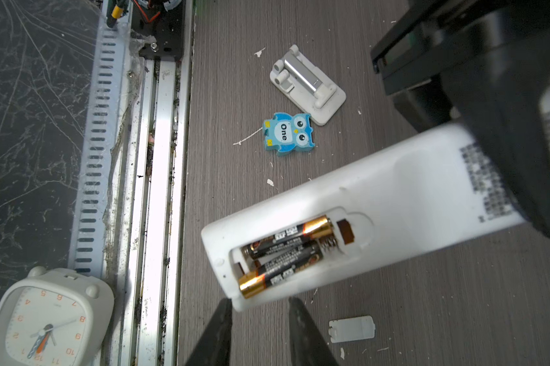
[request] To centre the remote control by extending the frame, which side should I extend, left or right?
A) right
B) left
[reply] A
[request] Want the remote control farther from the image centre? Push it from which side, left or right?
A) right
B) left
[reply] B
